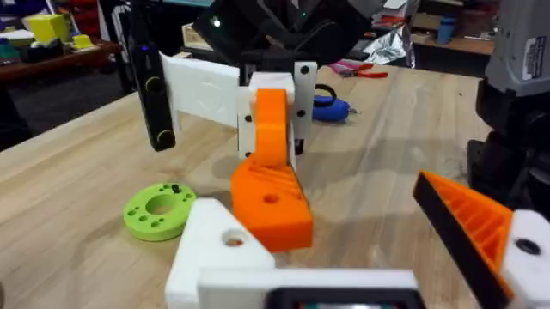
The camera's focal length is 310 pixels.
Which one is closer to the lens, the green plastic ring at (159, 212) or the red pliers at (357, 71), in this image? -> green plastic ring
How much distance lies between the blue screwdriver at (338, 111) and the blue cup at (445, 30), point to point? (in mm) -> 1494
